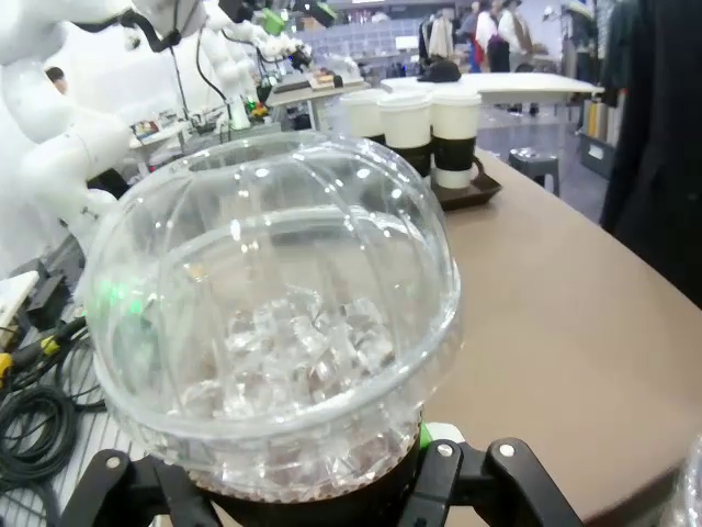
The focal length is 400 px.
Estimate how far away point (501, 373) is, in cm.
33.7
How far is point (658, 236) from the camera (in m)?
0.467
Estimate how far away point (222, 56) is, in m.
2.003
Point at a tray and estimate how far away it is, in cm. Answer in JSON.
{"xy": [484, 187], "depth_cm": 64.5}
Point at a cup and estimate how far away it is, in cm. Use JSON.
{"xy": [406, 112], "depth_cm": 57.2}
